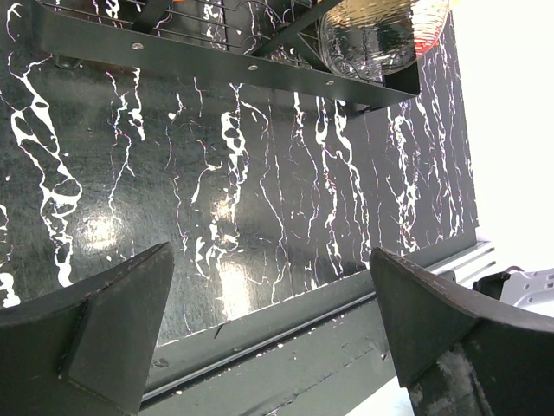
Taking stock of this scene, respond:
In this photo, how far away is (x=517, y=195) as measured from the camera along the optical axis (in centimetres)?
68.1

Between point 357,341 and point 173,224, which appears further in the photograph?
point 357,341

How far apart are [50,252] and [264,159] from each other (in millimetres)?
210

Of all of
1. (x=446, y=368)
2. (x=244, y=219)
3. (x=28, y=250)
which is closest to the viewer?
(x=446, y=368)

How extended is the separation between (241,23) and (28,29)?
0.193m

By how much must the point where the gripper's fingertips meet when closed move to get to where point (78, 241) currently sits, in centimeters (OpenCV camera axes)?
(-14.7, 0.3, 10.0)

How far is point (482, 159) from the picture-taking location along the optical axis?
710mm

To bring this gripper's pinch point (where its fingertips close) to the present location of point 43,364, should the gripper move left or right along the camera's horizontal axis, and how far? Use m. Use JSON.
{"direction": "left", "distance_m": 0.044}

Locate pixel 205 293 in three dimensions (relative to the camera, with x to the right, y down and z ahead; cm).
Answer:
(-6.7, 7.5, 31.0)

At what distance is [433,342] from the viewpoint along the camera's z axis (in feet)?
0.306

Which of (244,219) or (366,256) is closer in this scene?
(244,219)

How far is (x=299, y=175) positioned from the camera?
0.391m

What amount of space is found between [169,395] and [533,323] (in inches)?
11.46

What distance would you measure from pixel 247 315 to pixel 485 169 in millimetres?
629

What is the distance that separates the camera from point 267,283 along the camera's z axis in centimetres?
35.4

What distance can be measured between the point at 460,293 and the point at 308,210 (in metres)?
0.306

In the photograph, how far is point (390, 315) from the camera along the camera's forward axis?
12.6 centimetres

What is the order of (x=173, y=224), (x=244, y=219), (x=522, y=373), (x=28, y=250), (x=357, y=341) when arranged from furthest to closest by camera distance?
(x=357, y=341) → (x=244, y=219) → (x=173, y=224) → (x=28, y=250) → (x=522, y=373)

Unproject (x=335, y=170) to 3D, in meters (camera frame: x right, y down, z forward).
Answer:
(0.073, -0.052, 0.430)

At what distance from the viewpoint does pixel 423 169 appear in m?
0.569

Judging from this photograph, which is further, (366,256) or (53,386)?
(366,256)

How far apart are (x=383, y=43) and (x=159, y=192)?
1.094 ft

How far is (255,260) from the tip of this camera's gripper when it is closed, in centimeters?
20.1

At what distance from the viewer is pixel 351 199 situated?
44.6cm

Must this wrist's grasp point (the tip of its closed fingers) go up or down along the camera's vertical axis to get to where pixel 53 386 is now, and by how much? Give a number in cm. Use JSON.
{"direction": "down", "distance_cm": 1.6}

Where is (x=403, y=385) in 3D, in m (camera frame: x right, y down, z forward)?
(0.043, 0.059, 0.113)

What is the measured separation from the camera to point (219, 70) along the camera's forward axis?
280 millimetres
